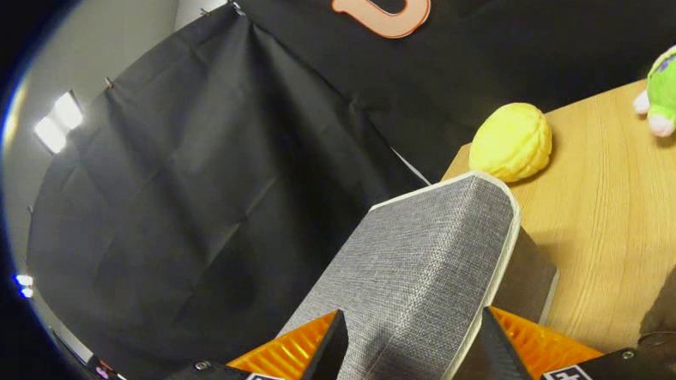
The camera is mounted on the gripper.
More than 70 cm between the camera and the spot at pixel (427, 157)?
Yep.
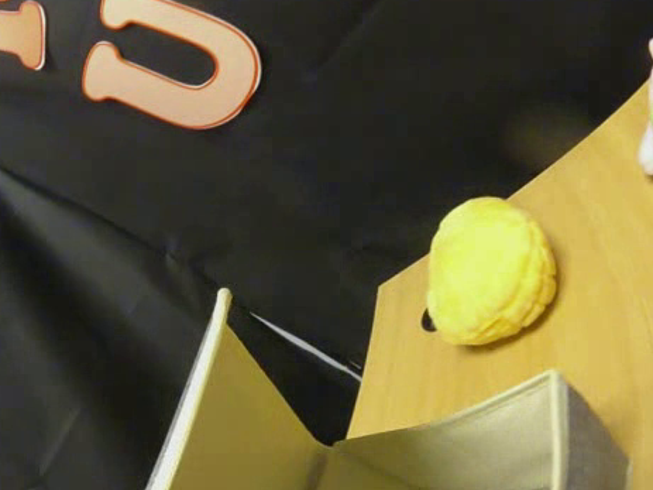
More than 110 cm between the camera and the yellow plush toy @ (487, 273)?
Nope.
